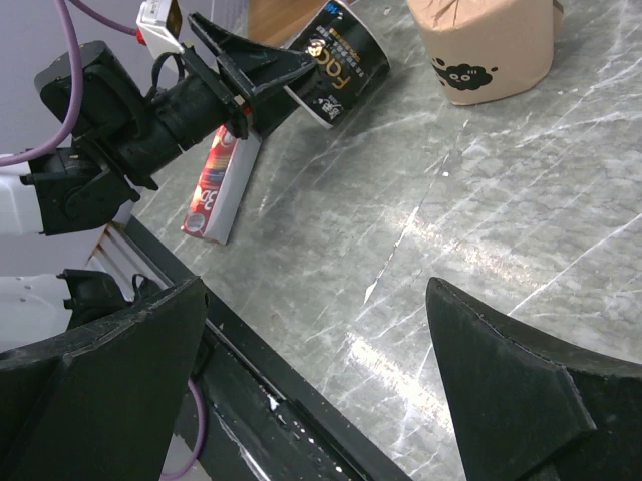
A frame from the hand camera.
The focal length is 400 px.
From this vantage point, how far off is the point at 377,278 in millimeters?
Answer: About 401 mm.
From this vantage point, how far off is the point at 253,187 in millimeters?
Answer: About 545 mm.
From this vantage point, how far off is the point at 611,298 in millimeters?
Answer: About 290 mm.
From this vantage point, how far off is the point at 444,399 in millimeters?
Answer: About 333 mm.
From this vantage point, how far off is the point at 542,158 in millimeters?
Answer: About 346 mm.
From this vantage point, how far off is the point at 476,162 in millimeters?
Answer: About 379 mm.
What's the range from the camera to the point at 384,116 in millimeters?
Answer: About 456 mm.
